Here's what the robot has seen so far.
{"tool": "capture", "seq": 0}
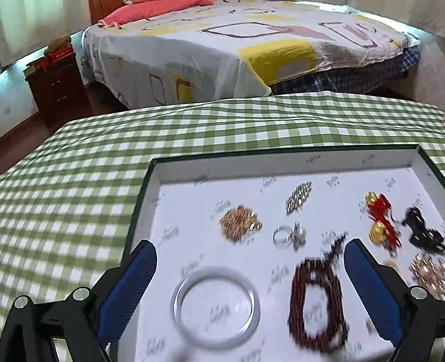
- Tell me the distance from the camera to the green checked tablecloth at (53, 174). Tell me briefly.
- About 33 centimeters from the camera.
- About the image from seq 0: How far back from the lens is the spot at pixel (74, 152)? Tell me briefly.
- 36 centimeters, roughly.
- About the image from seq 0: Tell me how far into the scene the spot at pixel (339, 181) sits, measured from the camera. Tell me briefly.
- Estimated at 25 centimeters.
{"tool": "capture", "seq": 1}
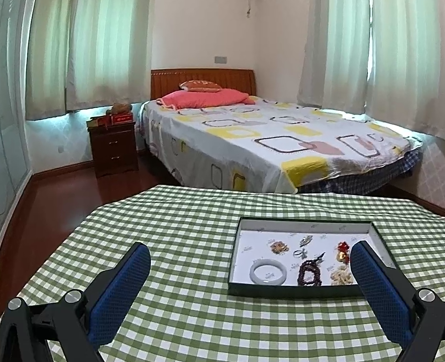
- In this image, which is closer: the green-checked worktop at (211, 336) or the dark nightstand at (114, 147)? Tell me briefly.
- The green-checked worktop, it seems.
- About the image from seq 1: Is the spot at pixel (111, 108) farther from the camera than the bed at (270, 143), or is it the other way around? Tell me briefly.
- The spot at pixel (111, 108) is farther.
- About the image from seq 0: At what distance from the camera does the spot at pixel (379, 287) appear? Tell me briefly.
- 7 centimeters.
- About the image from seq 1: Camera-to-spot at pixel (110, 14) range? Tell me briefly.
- It's about 185 centimeters away.
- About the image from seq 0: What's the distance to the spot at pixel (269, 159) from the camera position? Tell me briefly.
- About 26 centimeters from the camera.
